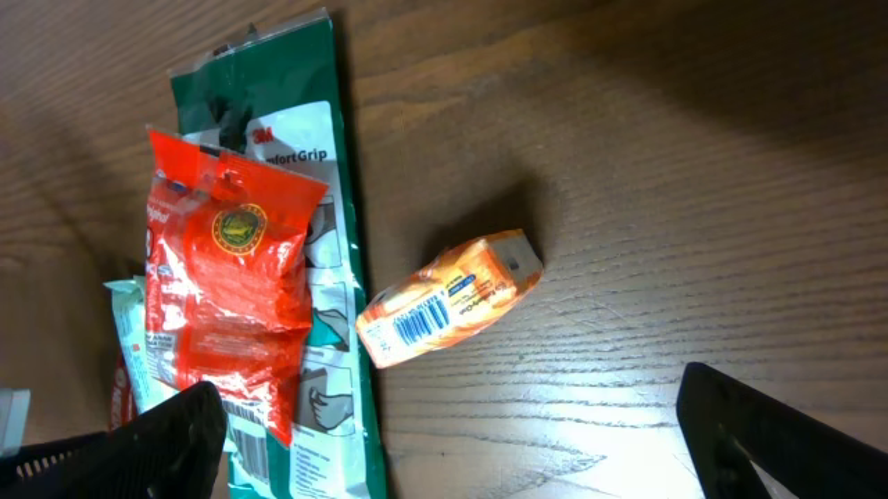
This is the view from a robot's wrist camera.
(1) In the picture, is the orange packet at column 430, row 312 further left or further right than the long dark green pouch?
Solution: Right.
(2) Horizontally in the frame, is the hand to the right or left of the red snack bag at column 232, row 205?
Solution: Right.
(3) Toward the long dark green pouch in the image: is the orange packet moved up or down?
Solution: Up.
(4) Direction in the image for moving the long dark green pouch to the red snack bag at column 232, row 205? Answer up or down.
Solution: Down.
